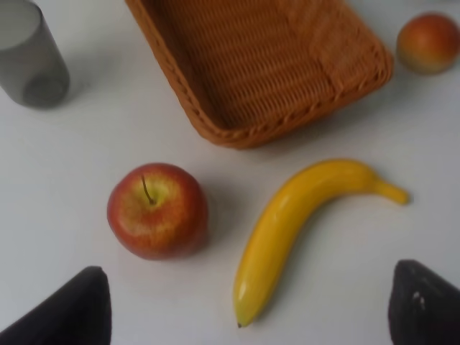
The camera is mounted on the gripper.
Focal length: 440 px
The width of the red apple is 8.2 centimetres.
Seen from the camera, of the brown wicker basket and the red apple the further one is the brown wicker basket.
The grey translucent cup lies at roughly 40.6 centimetres from the camera.
